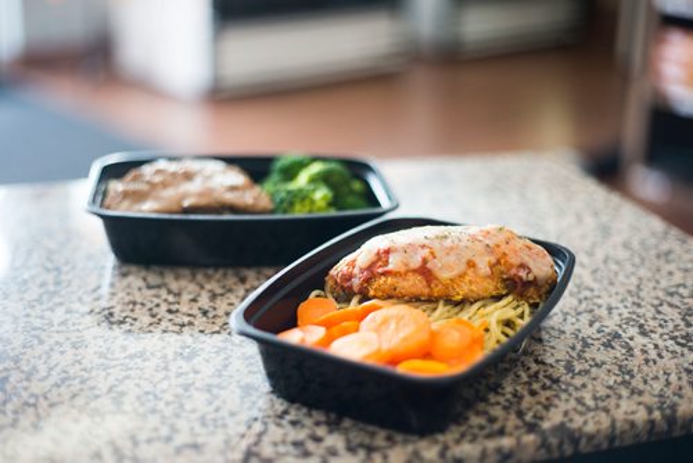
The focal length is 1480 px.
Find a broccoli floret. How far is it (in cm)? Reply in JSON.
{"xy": [336, 183], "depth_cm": 112.1}
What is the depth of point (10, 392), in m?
0.902
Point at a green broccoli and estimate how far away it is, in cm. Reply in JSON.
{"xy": [312, 186], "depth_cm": 110.2}
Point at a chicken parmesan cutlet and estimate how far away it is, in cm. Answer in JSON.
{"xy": [445, 265], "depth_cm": 94.8}
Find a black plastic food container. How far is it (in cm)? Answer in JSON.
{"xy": [356, 376], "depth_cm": 84.8}
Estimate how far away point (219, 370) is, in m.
0.928
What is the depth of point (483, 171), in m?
1.327
